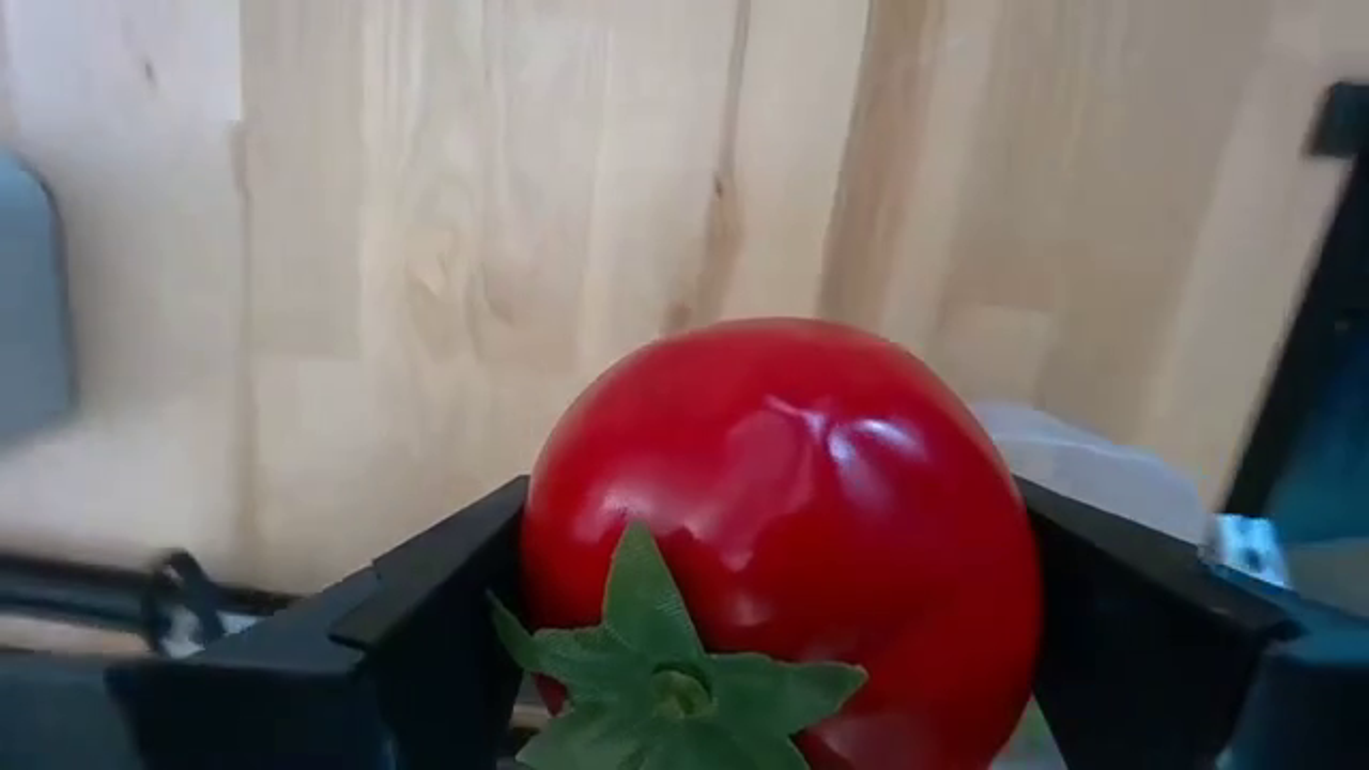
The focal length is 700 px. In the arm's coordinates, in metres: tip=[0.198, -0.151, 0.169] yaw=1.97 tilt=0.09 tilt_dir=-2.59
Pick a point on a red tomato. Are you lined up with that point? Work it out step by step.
Red tomato: pixel (781, 533)
Going straight down, the gripper lands at: (754, 512)
Error right in the image ~ 0.000 m
Error up in the image ~ 0.014 m (as if seen from straight overhead; perspective puts the point's pixel below the landing spot)
Image right, in the arm's axes = (cos(yaw), sin(yaw)) = (cos(1.97), sin(1.97)) = (-0.389, 0.921)
Image up, in the arm's axes = (-sin(yaw), cos(yaw)) = (-0.921, -0.389)
Move = error right * image right + error up * image up = 0.000 * (-0.389, 0.921) + 0.014 * (-0.921, -0.389) = (-0.013, -0.005) m
Goal = tip + move = (0.198, -0.151) + (-0.013, -0.005) = (0.185, -0.156) m
Distance to move = sqrt((-0.013)**2 + (-0.005)**2) = 0.014 m
Lined up (within 0.02 m)? 0.014 < 0.02, so yes
